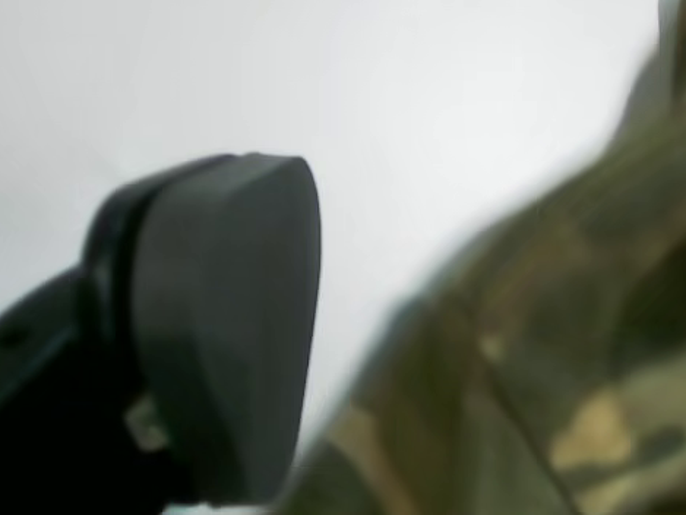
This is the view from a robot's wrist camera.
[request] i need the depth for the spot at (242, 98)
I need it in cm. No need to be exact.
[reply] 16 cm
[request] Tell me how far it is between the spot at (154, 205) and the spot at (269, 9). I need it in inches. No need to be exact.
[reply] 4 in
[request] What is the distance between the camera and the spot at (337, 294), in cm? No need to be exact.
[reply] 16 cm
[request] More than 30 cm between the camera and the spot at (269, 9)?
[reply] No
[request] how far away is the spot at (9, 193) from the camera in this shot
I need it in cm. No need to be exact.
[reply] 16 cm
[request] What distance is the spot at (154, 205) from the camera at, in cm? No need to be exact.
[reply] 8 cm
